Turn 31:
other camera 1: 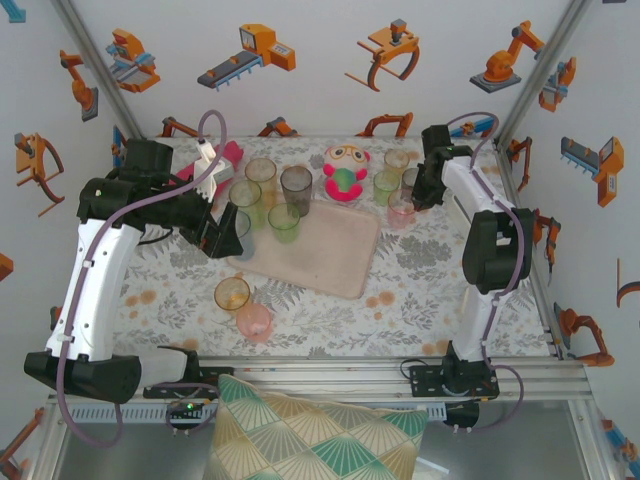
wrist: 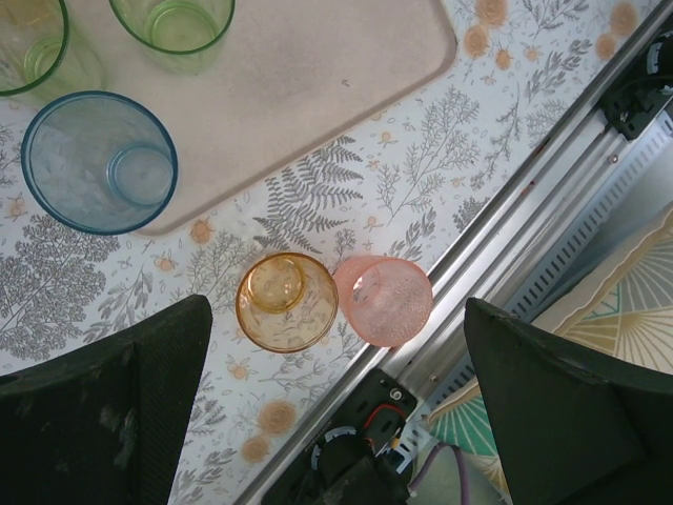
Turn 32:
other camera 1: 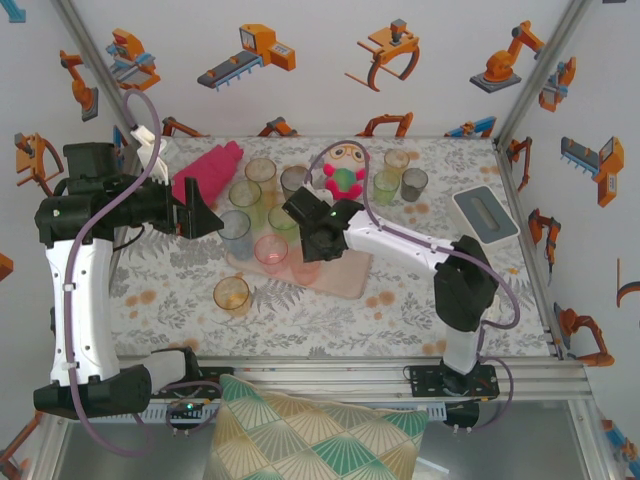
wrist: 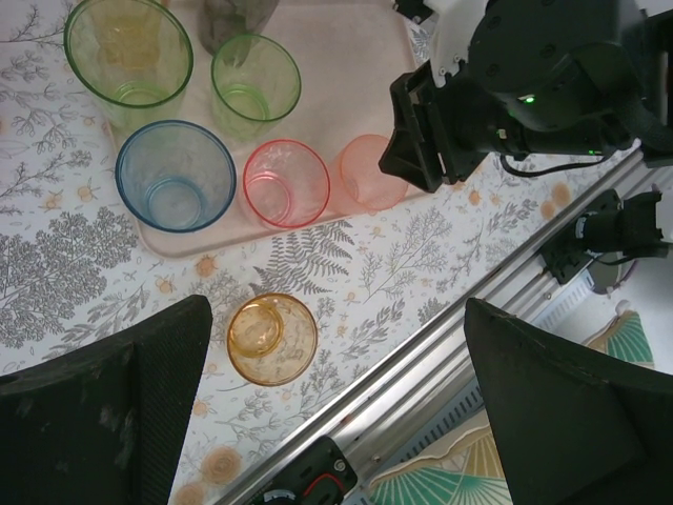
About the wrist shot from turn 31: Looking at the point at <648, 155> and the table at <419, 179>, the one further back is the point at <648, 155>.
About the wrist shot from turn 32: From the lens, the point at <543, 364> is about 91mm away.
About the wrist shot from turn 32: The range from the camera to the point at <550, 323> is 618mm.
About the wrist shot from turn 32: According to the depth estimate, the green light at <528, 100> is 210mm from the camera.
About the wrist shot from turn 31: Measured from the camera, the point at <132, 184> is 367mm away.
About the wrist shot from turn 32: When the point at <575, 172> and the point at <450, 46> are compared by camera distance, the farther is the point at <575, 172>.
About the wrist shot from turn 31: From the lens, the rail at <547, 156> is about 485mm away.
